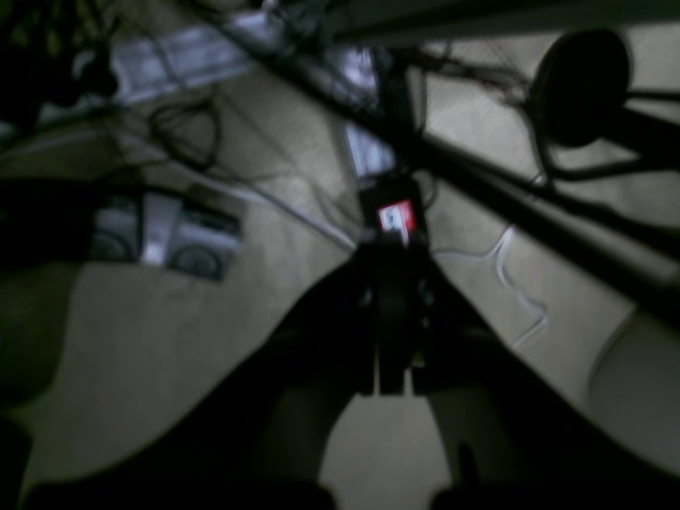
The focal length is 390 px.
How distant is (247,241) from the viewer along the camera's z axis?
2.138ft

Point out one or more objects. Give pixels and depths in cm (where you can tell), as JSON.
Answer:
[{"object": "thin white cable", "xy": [513, 290]}, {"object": "red label", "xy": [397, 217], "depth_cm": 59.7}]

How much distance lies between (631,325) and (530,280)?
0.470 meters

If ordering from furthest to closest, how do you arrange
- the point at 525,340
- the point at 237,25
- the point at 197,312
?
the point at 525,340 → the point at 197,312 → the point at 237,25

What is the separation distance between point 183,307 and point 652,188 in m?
1.031

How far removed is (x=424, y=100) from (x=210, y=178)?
368 mm

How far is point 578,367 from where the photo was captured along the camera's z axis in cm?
104.4

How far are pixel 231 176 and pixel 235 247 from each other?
0.107 metres

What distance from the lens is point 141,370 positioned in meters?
0.701

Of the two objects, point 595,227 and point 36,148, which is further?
point 595,227

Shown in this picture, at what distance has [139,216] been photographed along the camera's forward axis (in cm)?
57.0

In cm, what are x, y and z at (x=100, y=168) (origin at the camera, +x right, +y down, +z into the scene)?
(-31.8, -11.5, 55.8)

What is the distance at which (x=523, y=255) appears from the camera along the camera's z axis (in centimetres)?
82.6

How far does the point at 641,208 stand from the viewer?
2.770ft

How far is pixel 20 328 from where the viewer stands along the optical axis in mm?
620

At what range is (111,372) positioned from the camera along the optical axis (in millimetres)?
686

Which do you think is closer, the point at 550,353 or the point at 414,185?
the point at 414,185

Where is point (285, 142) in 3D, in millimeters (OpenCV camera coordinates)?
(-78, -169, 591)
